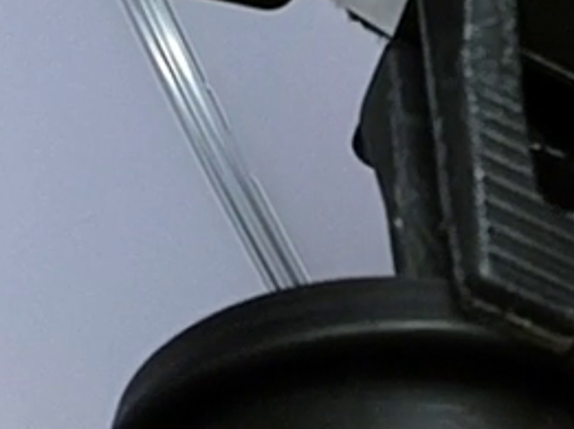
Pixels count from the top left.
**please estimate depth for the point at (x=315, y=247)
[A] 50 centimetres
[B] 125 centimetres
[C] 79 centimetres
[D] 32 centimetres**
[C] 79 centimetres

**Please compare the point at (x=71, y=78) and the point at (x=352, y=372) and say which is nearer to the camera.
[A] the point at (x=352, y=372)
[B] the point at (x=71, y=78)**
[A] the point at (x=352, y=372)

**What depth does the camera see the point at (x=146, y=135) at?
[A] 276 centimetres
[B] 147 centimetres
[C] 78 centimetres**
[C] 78 centimetres

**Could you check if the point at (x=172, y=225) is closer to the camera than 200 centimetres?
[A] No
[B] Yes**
[B] Yes

